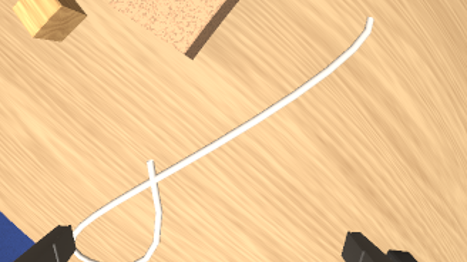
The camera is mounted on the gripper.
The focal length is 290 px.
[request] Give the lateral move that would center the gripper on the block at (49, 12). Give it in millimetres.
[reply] Approximately 91 millimetres to the left.
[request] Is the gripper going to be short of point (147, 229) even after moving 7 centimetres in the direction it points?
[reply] yes
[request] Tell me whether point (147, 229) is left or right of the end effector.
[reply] The answer is left.
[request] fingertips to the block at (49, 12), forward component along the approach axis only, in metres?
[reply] 0.058 metres more.
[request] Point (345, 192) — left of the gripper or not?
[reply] no
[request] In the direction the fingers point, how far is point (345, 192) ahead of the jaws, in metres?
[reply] I'd say 0.093 metres.
